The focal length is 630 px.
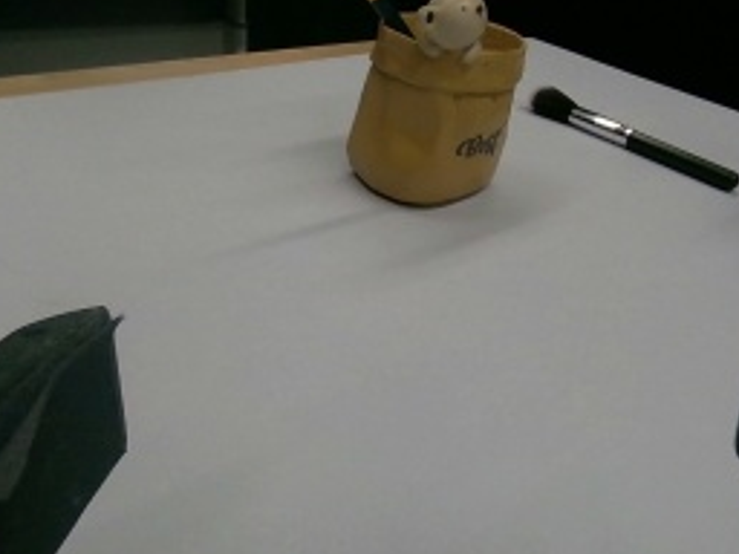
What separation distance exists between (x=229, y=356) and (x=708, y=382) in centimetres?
17.8

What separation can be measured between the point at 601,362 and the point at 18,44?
5.465 feet

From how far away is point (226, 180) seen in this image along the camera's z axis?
1.062ft

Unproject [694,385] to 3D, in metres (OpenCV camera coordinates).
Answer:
(0.122, 0.041, 0.233)

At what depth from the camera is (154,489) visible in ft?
0.550

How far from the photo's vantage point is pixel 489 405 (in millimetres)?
211

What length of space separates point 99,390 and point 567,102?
431mm

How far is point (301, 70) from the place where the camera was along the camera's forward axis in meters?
0.493

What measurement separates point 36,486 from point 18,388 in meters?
0.011

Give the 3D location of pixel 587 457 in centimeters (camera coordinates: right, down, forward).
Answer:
(6.9, 5.7, 19.7)

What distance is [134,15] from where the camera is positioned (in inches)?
63.67

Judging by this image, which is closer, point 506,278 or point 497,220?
point 506,278

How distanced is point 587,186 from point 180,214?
0.231 meters

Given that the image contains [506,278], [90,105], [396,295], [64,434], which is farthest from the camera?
[90,105]

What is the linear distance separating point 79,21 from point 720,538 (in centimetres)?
174.2

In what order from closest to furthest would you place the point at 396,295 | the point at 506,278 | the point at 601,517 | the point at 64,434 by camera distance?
the point at 64,434 < the point at 601,517 < the point at 396,295 < the point at 506,278

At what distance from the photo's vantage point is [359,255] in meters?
0.278

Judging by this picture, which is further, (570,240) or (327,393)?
(570,240)

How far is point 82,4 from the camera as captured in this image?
154.0 cm

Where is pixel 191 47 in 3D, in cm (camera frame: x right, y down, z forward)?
(-48.3, -62.3, 172.4)

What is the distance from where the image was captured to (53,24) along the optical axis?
4.994 ft

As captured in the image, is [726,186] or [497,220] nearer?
[497,220]

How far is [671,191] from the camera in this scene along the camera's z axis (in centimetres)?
38.0
